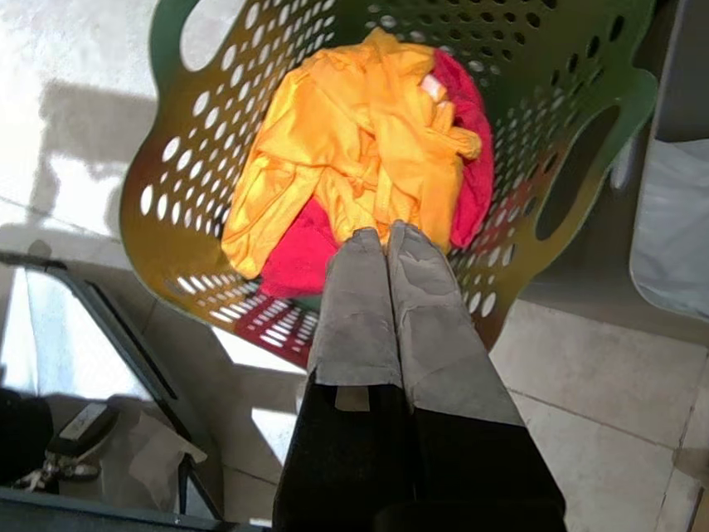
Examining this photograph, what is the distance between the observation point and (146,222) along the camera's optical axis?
1.258ft

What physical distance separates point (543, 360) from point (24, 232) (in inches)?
26.59

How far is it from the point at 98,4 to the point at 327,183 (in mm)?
425

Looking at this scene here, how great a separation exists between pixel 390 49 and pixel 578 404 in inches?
19.30

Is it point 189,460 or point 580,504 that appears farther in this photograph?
point 580,504

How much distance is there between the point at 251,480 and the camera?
646 mm

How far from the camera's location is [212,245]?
22.06 inches

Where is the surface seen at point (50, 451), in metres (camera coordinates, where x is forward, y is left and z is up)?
(0.327, 0.190, -0.115)

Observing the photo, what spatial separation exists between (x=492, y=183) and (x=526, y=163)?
6.9cm

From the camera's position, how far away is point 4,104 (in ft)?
2.176

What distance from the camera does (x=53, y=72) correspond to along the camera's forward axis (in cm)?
67.1

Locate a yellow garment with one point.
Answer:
[347,146]

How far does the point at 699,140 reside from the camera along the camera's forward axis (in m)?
0.602

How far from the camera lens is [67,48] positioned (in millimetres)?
675

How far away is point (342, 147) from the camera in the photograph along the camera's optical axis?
0.528m

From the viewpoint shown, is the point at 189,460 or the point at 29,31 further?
the point at 29,31

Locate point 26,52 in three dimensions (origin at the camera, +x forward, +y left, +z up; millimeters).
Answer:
(670, 422, 274)
